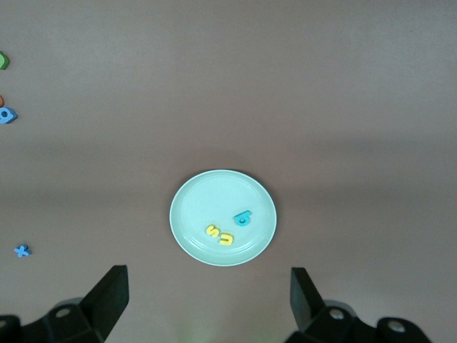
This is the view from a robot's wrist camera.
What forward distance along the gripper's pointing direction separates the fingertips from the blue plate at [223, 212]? 36.1 cm forward.
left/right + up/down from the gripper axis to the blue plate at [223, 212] 0.1 cm right / 5.9 cm down.
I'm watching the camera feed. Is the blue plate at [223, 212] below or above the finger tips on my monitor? Above.
